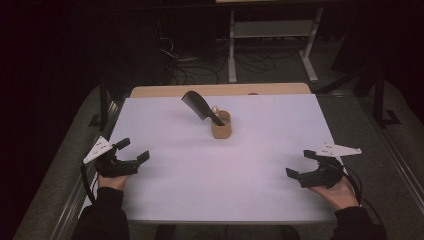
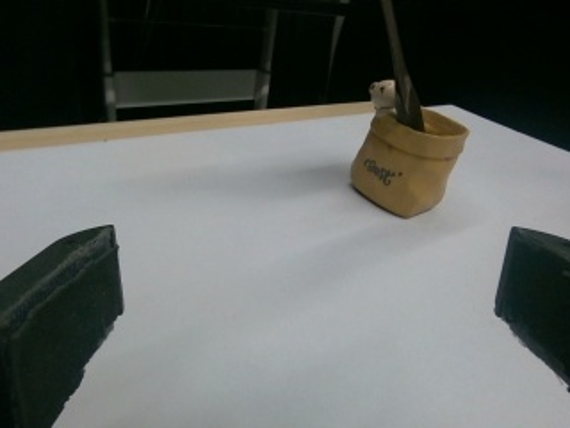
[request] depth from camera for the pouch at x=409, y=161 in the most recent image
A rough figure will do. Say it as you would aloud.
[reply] Thirty-two centimetres.
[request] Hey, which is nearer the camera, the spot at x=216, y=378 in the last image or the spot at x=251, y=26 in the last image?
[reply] The spot at x=216, y=378 in the last image.
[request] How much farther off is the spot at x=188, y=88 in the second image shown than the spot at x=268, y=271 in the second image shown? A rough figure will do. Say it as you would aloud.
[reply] One hundred fifty-two centimetres.
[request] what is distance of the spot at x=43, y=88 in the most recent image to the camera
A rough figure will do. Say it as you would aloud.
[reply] One hundred twenty-one centimetres.
